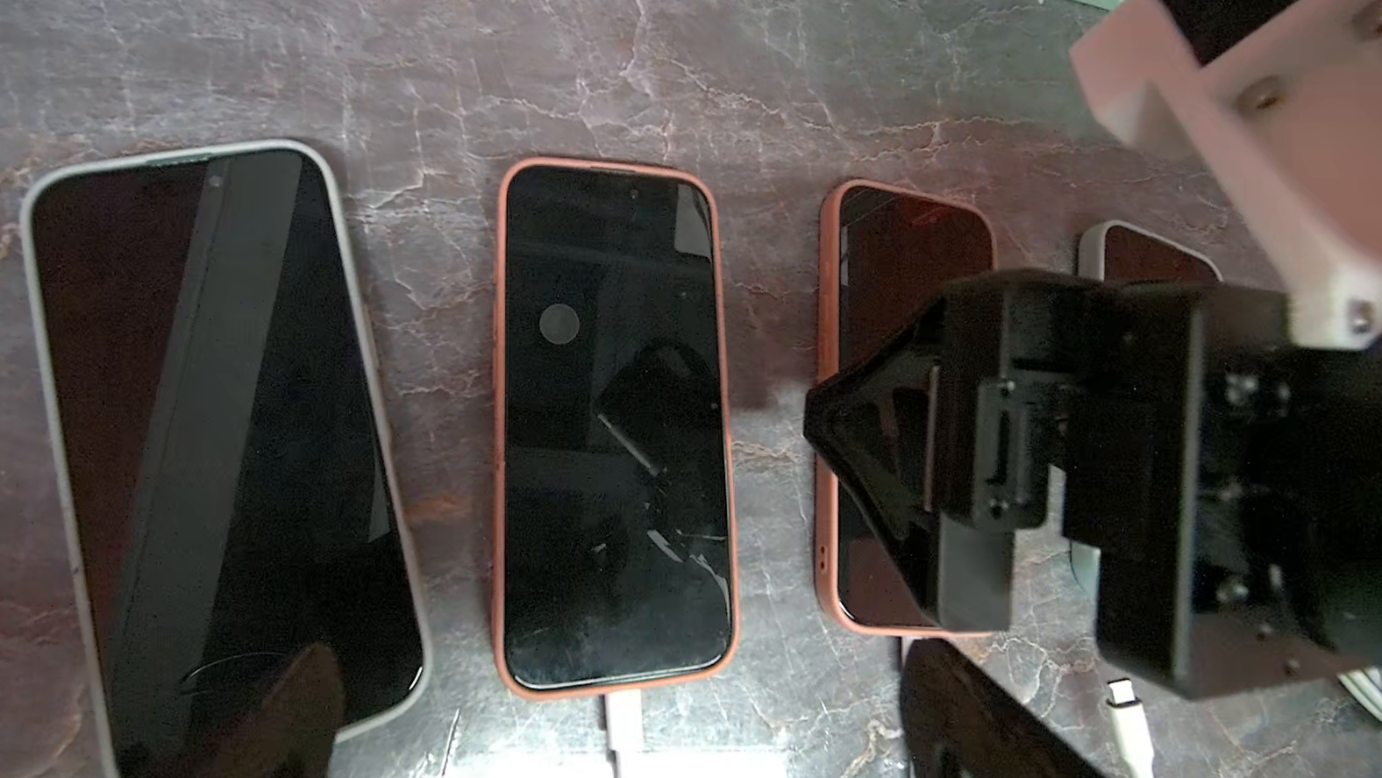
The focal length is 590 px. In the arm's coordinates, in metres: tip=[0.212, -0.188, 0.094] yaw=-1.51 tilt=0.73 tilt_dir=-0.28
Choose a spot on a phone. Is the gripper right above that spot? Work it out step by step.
Phone: at (611, 527)
Going straight down, the gripper lands at: (540, 582)
Error right in the image ≈ 0.021 m
Error up in the image ≈ 0.014 m
Image right, in the arm's axes = (cos(yaw), sin(yaw)) = (cos(-1.51), sin(-1.51)) = (0.061, -0.998)
Image up, in the arm's axes = (-sin(yaw), cos(yaw)) = (0.998, 0.061)
Move = error right × image right + error up × image up = 0.021 × (0.061, -0.998) + 0.014 × (0.998, 0.061) = (0.015, -0.020) m
New position = tip + move = (0.212, -0.188) + (0.015, -0.020) = (0.227, -0.208) m
Distance to move = √(0.015² + (-0.020)²) = 0.025 m
Lined up (within 0.02 m)? 0.025 ≥ 0.02, so no
